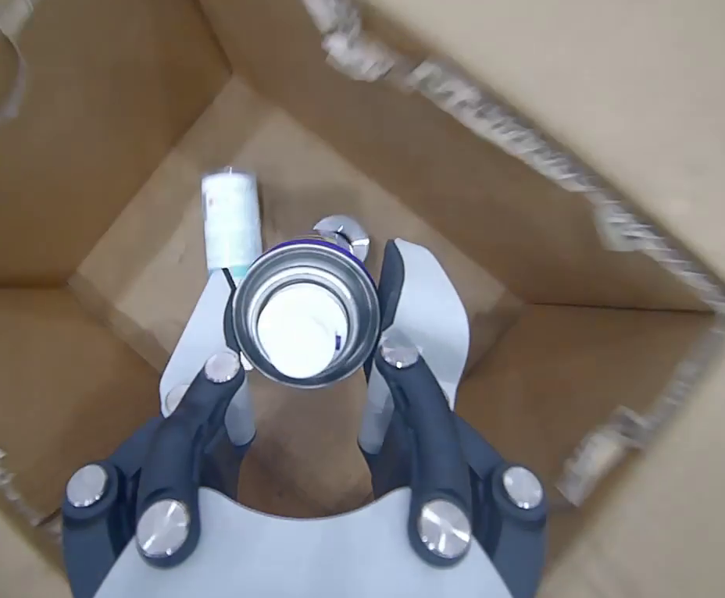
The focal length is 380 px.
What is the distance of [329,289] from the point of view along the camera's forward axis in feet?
0.32

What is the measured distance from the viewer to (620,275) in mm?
164

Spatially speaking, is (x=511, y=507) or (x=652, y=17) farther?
(x=652, y=17)

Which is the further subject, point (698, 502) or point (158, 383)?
point (158, 383)

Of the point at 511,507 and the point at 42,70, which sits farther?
the point at 42,70

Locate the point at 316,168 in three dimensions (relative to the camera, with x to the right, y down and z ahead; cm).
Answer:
(-3.7, -9.8, 27.9)

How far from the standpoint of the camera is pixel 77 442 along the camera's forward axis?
17.9 cm

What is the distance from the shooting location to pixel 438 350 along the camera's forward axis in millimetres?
92

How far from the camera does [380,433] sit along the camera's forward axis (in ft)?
0.31

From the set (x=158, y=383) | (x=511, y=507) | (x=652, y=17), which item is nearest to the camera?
(x=511, y=507)

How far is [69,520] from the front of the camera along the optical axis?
0.06 metres

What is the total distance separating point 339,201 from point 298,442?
0.589 ft

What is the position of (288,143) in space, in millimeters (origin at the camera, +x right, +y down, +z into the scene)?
(-59, -118, 277)

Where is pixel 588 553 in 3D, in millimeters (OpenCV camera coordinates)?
(76, 87, 142)

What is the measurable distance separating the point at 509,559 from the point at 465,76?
137mm

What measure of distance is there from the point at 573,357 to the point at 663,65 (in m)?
0.14

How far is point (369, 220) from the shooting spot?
28.4 cm

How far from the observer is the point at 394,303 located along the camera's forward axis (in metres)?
0.10

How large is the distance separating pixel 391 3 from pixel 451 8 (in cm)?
2.2

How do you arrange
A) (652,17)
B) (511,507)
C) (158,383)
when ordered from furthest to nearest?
(158,383) > (652,17) > (511,507)

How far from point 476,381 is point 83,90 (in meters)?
0.30

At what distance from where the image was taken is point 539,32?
0.12 metres
